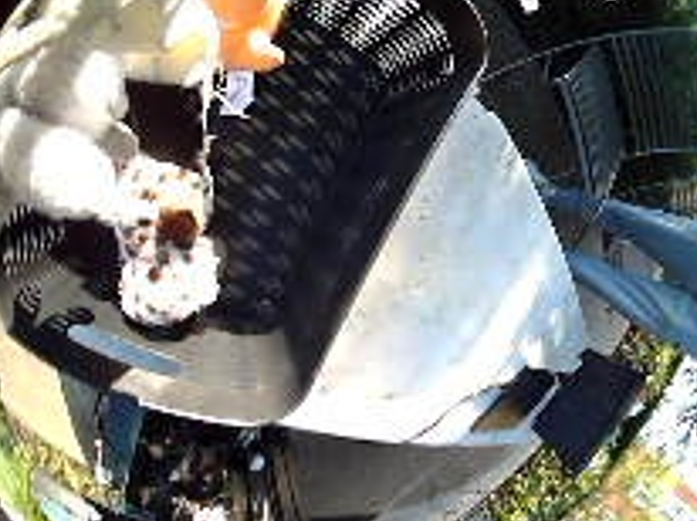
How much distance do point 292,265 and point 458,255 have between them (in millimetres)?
243

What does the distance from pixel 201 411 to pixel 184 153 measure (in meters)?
0.20

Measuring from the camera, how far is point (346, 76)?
240 mm

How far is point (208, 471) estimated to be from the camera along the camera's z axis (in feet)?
1.24

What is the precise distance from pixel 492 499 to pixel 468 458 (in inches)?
97.41

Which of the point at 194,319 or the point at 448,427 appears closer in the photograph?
the point at 194,319

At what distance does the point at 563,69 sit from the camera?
519mm

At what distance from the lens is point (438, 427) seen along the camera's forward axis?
0.52 metres

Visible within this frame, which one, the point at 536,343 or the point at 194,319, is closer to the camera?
the point at 194,319

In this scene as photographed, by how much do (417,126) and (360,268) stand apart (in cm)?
11.7

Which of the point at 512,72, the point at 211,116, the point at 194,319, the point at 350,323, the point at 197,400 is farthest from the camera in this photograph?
the point at 512,72

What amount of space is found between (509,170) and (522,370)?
0.53 m

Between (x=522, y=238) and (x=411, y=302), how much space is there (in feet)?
0.84

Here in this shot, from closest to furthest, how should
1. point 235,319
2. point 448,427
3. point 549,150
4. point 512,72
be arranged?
point 235,319 → point 448,427 → point 512,72 → point 549,150

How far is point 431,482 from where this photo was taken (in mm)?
1698

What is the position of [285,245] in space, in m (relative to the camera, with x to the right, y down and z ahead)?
(-0.068, -0.017, 0.277)

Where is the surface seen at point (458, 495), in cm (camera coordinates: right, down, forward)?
(122.2, 285.2, 211.9)

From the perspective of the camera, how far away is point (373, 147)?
0.23 meters

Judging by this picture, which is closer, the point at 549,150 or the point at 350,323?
the point at 350,323

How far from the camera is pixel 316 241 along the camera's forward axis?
0.25m

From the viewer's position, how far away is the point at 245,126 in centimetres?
23.0

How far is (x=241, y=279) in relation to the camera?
27.2cm

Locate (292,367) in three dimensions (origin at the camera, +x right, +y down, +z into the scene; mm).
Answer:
(-49, 89, 205)
